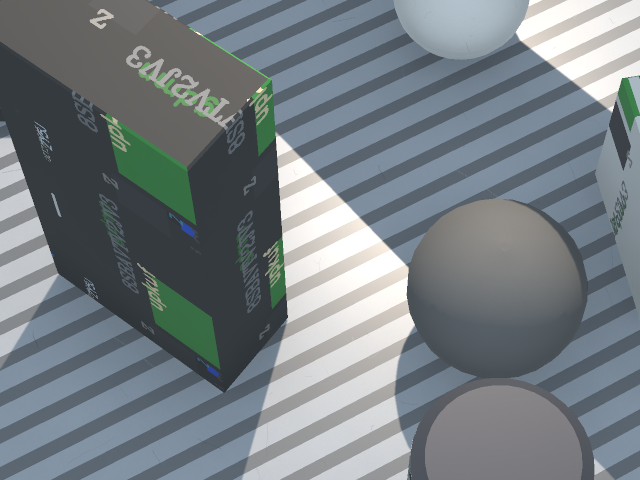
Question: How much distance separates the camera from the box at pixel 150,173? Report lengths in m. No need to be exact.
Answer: 0.48 meters

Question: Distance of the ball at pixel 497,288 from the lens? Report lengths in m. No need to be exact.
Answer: 0.56 meters

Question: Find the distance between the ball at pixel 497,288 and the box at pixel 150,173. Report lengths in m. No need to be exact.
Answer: 0.14 meters

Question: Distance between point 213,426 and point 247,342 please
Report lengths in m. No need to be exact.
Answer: 0.04 meters

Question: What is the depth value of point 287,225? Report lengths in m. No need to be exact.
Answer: 0.65 meters

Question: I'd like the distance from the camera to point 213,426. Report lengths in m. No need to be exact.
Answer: 0.61 meters

